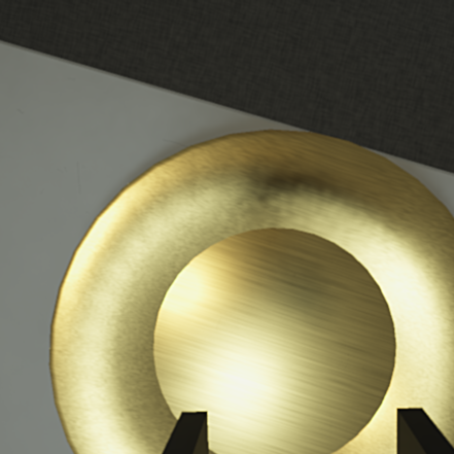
1. How much should the claw move across and up or down to aim at the plate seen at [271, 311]? Give it in meters. Just the number. Count left and up as positive.
0.010, 0.014
2. gripper-frame offset to point [237, 180]? Give it in meters. Just the number. Positive means left and up and forward.
0.029, 0.088, 0.108
3. Determine whether the gripper is lined up with point [172, 422] to a tolerance of 0.034 m.
no
4. how far ahead along the gripper direction is the plate
Give it in meters. Just the number.
0.115
